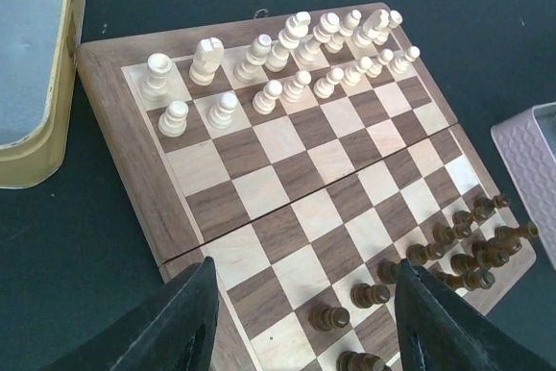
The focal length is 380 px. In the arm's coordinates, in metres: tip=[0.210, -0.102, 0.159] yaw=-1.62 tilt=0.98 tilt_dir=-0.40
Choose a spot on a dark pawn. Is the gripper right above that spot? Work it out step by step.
Dark pawn: pixel (354, 366)
Going straight down, the gripper lands at: (189, 311)
Offset right in the image ≈ 0.085 m
Offset up in the image ≈ -0.027 m
Image right, in the arm's axes = (cos(yaw), sin(yaw)) = (cos(-1.62), sin(-1.62)) = (-0.049, -0.999)
Image up, in the arm's axes = (-sin(yaw), cos(yaw)) = (0.999, -0.049)
Move = offset right * image right + offset up * image up = 0.085 * (-0.049, -0.999) + (-0.027) * (0.999, -0.049) = (-0.031, -0.084) m
Goal = tip + move = (0.210, -0.102) + (-0.031, -0.084) = (0.179, -0.186) m
Length of the move = sqrt((-0.031)^2 + (-0.084)^2) = 0.090 m
Lined up (within 0.02 m)? 0.090 >= 0.02, so no
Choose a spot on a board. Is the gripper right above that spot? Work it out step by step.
Board: pixel (377, 155)
Going straight down, the gripper lands at: (189, 311)
Offset right in the image ≈ 0.124 m
Offset up in the image ≈ 0.118 m
Image right, in the arm's axes = (cos(yaw), sin(yaw)) = (cos(-1.62), sin(-1.62)) = (-0.049, -0.999)
Image up, in the arm's axes = (-sin(yaw), cos(yaw)) = (0.999, -0.049)
Move = offset right * image right + offset up * image up = 0.124 * (-0.049, -0.999) + 0.118 * (0.999, -0.049) = (0.112, -0.130) m
Goal = tip + move = (0.210, -0.102) + (0.112, -0.130) = (0.322, -0.232) m
Length of the move = sqrt(0.112^2 + (-0.130)^2) = 0.172 m
Lined up (within 0.02 m)? 0.172 >= 0.02, so no
